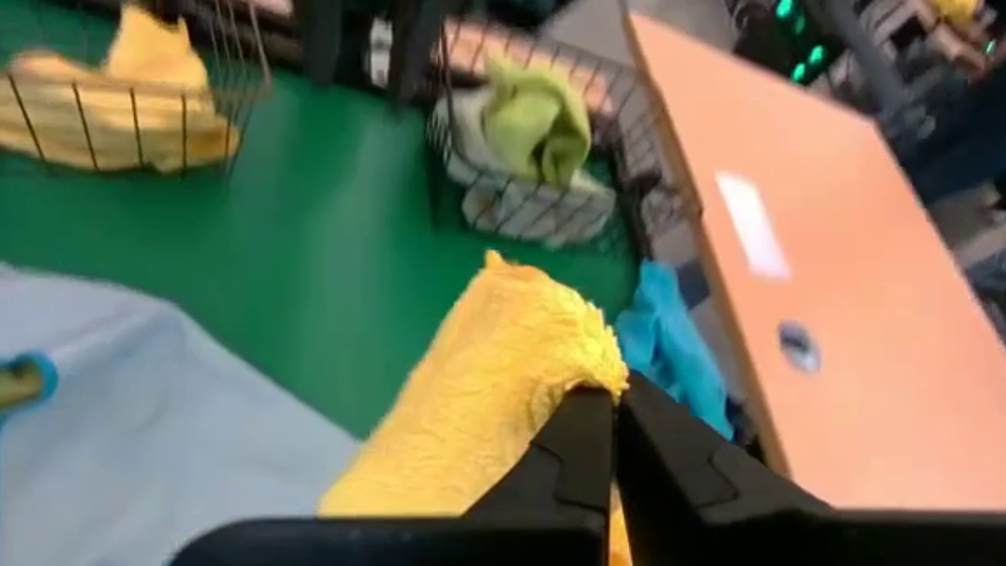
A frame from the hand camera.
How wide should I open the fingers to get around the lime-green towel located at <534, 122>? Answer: 9.8 centimeters
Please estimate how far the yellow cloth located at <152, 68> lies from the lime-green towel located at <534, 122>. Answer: 31.0 centimeters
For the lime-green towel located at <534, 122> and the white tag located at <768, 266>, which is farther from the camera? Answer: the white tag
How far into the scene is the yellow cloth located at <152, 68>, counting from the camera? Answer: 44.3 centimeters
